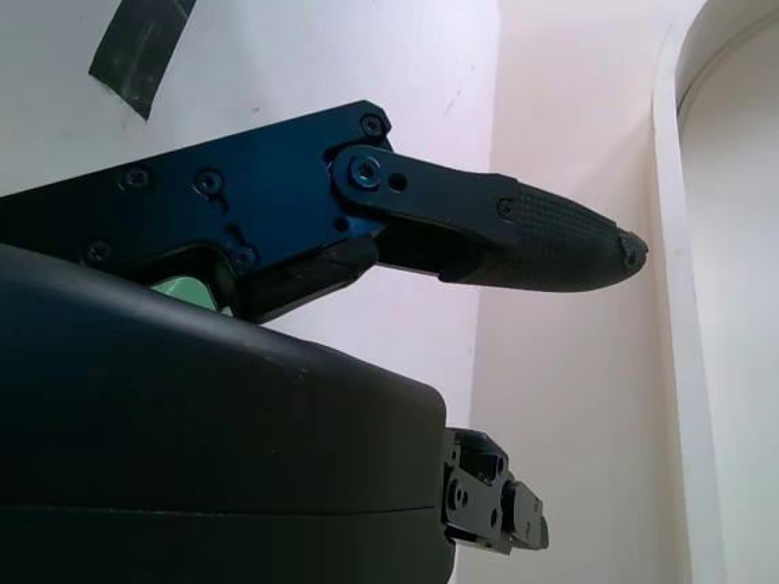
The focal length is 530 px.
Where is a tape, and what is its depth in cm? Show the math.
Position in the image: (146, 23)
Endpoints: (117, 11), (179, 37)
Size in the image = sqrt((179 - 117)**2 + (37 - 11)**2) = 67 px
True size ~ 2.9 cm
Depth = focal length * true size / size in the image = 530 * 2.9 / 67 = 22.9 cm
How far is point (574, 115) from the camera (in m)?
0.823
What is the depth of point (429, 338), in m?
0.549
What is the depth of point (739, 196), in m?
0.669
